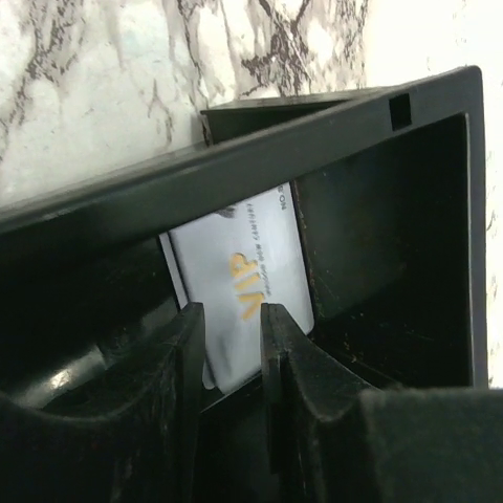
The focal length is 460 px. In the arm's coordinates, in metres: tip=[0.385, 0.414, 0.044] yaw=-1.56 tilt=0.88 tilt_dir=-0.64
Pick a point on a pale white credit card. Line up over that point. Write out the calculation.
Pale white credit card: at (237, 259)
Going straight down, the gripper lands at: (203, 296)
Error right in the image ≈ 0.015 m
Error up in the image ≈ 0.012 m
Image right, in the arm's axes = (cos(yaw), sin(yaw)) = (cos(-1.56), sin(-1.56)) = (0.011, -1.000)
Image up, in the arm's axes = (-sin(yaw), cos(yaw)) = (1.000, 0.011)
Move = error right · image right + error up · image up = 0.015 · (0.011, -1.000) + 0.012 · (1.000, 0.011) = (0.012, -0.015) m
New position = tip + move = (0.385, 0.414) + (0.012, -0.015) = (0.397, 0.399) m
Length of the move = √(0.012² + (-0.015)²) = 0.019 m
Lined up before moving (within 0.02 m)? 0.019 < 0.02, so yes
